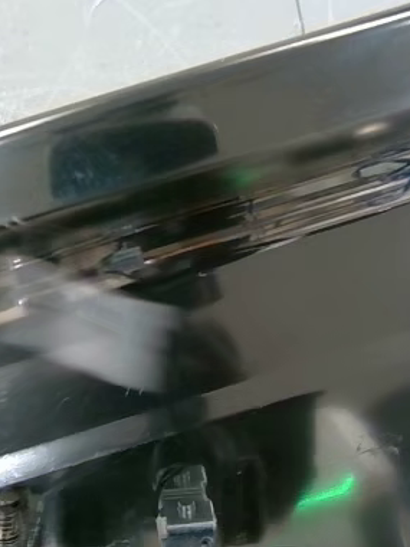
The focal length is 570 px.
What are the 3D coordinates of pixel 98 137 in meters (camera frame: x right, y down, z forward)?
(-0.013, -0.016, 0.069)

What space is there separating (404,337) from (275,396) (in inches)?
1.09

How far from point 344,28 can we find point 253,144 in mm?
18

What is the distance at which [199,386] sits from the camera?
0.355 feet

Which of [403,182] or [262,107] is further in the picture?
[403,182]

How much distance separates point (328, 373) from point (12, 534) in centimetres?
6.9

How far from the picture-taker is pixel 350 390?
0.368ft

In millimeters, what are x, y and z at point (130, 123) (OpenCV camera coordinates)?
(-9, -18, 69)

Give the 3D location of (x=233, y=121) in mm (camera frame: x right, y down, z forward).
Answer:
(4, -19, 71)

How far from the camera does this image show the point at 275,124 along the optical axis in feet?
0.24

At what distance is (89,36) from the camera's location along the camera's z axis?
0.10 metres

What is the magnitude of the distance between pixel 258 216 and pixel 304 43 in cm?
3.3

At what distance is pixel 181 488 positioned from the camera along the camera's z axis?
0.11 m

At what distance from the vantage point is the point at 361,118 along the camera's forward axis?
0.243 ft

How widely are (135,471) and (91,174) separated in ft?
0.21

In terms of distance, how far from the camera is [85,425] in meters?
0.11

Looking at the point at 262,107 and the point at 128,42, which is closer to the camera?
the point at 262,107

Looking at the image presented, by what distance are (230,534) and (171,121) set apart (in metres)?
0.09

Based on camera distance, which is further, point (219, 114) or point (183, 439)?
point (183, 439)

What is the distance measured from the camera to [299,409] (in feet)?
0.37

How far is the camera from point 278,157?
0.07 metres
